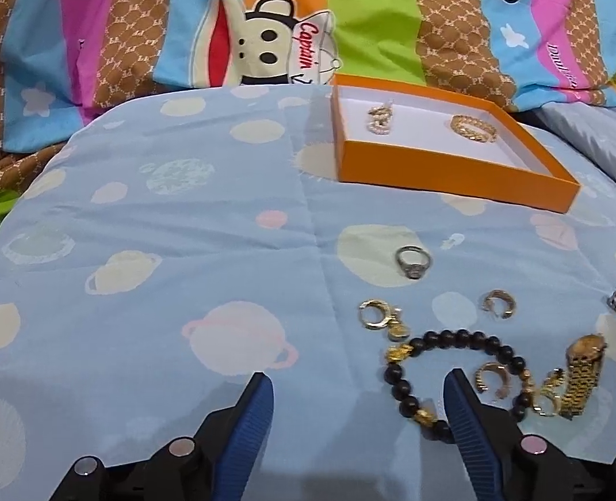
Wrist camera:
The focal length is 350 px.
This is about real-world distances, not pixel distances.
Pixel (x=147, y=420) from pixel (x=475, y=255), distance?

20cm

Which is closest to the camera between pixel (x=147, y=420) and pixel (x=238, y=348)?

pixel (x=147, y=420)

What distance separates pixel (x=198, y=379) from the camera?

14cm

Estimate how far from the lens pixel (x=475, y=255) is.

20cm

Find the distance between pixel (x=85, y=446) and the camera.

11cm

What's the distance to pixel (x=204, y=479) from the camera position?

7cm

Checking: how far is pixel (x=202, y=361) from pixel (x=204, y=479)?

8cm

